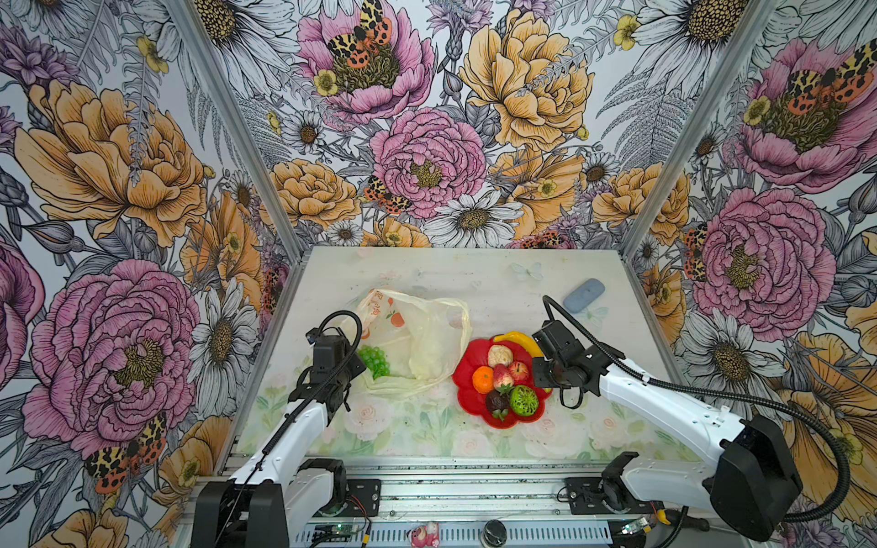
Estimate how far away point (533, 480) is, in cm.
78.8
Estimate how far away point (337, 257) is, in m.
1.238
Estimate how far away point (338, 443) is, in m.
0.831
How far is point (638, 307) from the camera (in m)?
1.101
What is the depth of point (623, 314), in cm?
107.8
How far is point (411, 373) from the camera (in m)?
0.919
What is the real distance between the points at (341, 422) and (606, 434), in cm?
65.4
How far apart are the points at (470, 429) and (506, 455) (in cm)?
10.1
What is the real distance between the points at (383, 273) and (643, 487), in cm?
89.1
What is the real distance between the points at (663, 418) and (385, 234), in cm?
97.7
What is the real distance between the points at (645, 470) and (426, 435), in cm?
46.4
